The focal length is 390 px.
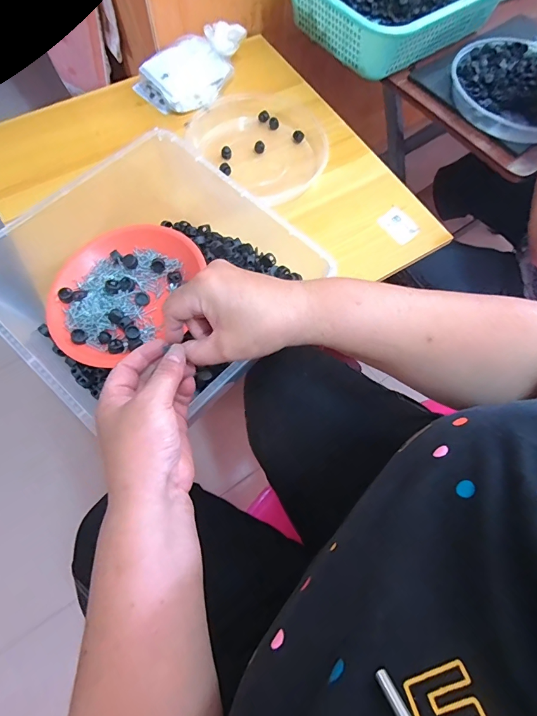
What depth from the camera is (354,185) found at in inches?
27.19

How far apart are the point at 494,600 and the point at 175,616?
180 millimetres

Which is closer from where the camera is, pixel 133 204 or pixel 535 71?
pixel 133 204

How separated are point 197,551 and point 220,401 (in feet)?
2.592

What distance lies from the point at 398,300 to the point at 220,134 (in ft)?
1.865

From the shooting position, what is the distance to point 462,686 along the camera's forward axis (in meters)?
0.150

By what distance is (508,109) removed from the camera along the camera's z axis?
705mm

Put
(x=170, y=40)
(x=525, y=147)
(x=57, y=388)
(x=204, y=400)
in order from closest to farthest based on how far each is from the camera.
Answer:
(x=57, y=388) < (x=204, y=400) < (x=525, y=147) < (x=170, y=40)

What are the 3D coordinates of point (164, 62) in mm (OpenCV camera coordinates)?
(-199, -565, 743)

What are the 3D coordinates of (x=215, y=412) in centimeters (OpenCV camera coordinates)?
(-14.3, 14.8, 105.3)

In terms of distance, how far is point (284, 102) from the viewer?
717 millimetres

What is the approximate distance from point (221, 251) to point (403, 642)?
44.7 cm

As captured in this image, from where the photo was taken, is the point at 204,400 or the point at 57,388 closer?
the point at 57,388

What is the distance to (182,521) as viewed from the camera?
269 mm

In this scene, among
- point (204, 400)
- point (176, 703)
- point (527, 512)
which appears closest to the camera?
point (527, 512)

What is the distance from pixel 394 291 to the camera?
0.303 meters

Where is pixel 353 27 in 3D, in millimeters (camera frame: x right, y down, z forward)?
(153, -598, 703)

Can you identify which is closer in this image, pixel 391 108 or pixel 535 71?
pixel 535 71

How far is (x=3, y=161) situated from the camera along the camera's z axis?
2.364ft

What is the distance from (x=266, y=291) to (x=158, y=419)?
12.4 cm

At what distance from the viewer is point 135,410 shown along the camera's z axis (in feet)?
0.909

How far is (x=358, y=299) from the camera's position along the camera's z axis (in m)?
0.293

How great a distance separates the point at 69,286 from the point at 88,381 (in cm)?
15.5
